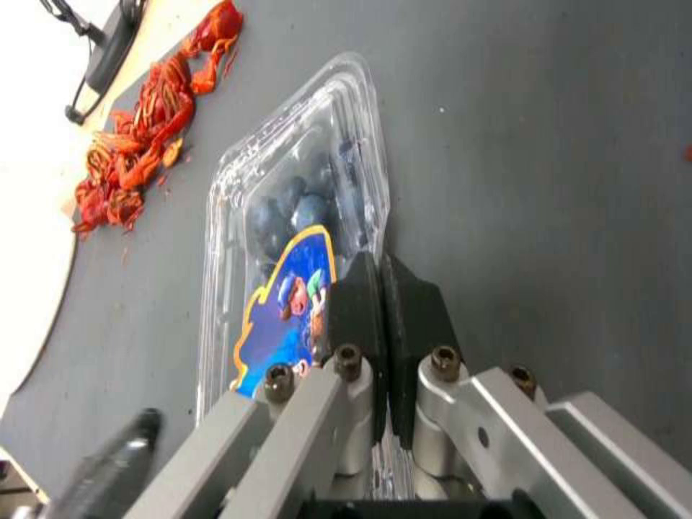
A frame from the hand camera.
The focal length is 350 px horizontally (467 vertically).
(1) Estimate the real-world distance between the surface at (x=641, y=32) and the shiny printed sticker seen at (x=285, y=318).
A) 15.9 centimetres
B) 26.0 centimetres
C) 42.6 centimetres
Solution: A)
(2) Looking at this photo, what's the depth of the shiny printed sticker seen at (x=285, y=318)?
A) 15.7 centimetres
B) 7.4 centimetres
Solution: A)
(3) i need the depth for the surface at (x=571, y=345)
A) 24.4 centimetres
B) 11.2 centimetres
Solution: B)
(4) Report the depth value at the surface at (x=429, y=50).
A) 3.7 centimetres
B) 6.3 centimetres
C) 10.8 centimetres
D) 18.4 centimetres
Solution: D)
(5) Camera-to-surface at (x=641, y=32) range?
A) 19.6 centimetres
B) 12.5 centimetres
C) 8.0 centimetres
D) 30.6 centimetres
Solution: B)
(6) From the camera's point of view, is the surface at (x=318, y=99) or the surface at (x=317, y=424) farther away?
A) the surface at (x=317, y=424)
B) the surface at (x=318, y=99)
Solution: B)
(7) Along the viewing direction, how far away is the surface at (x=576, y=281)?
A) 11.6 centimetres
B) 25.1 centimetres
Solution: A)
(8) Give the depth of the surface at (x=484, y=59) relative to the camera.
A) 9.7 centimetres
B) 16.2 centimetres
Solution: B)
